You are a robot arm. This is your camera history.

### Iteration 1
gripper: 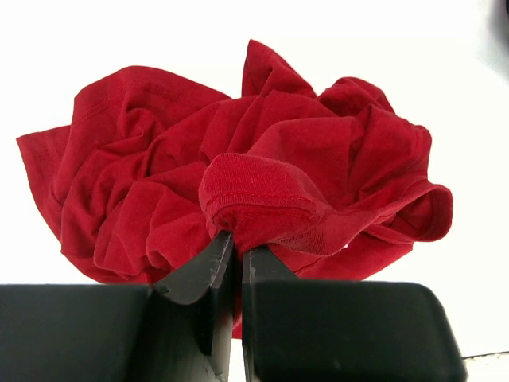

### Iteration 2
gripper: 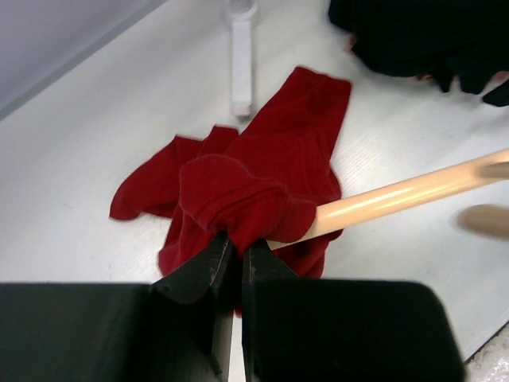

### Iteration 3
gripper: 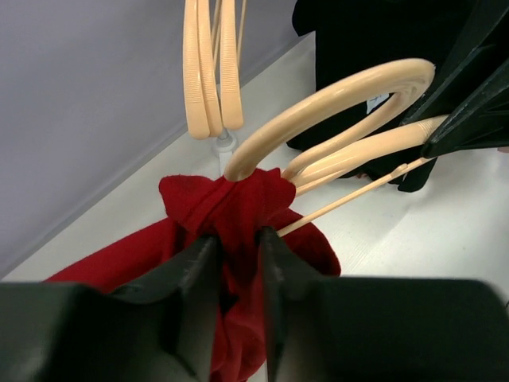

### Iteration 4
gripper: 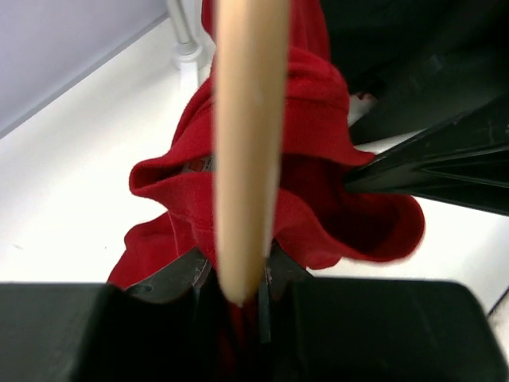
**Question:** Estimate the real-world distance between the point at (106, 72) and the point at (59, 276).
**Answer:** roughly 35.8 cm

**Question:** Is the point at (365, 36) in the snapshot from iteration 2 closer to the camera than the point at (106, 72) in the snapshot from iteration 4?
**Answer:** yes

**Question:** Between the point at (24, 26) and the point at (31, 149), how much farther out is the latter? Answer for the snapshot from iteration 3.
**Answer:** roughly 10.9 cm

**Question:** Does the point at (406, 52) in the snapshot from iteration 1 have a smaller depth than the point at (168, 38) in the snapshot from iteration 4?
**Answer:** yes

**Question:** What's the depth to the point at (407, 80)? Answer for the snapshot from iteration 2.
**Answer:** roughly 47.0 cm

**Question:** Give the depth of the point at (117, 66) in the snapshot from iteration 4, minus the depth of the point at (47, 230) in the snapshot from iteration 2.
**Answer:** 10.3 cm

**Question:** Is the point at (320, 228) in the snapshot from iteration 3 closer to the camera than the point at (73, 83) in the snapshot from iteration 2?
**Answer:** no

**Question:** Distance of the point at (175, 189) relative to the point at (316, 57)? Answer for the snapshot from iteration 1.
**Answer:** roughly 19.1 cm

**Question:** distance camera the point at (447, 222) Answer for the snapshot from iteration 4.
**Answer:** roughly 42.2 cm

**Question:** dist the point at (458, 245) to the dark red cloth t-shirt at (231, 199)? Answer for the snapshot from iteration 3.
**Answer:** roughly 57.6 cm

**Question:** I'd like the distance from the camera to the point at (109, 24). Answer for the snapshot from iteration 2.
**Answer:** roughly 52.6 cm

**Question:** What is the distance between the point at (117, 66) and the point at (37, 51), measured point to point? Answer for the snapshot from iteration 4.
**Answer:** roughly 12.2 cm

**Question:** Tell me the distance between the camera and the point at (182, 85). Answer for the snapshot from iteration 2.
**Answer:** roughly 49.3 cm

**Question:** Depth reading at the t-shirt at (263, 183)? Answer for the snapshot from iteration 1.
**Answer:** roughly 12.3 cm

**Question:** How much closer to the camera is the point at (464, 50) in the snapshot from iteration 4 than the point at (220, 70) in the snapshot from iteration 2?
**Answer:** 38.3 cm

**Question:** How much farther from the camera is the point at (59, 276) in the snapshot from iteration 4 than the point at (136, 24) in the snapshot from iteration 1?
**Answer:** 15.3 cm

